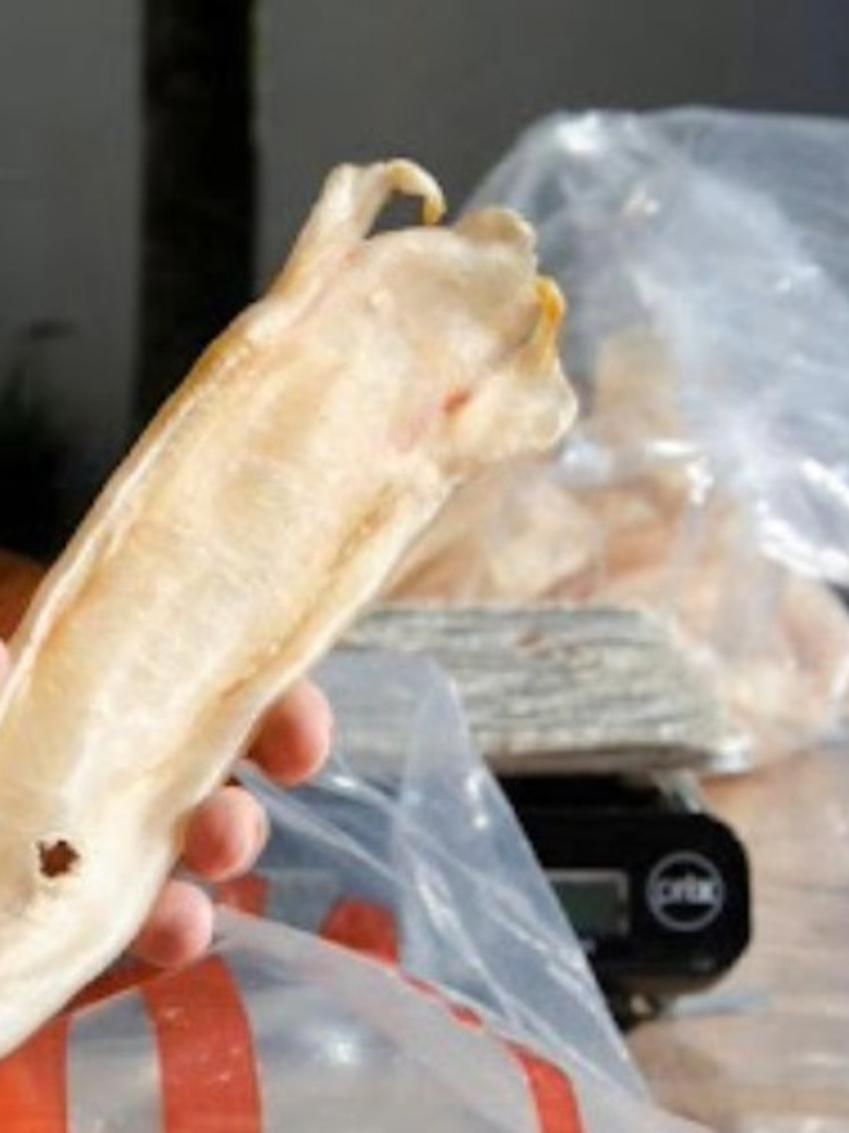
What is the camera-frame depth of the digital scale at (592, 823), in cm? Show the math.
Edges: (367, 611), (664, 1014)
Actual size across the line of sight ≈ 25.4 cm
Size in the image = sqrt((664 - 367)^2 + (1014 - 611)^2) = 501 px
Focal length ≈ 3030 px
Distance = focal length * actual size / size in the image = 3030 * 25.4 / 501 = 153.6 cm
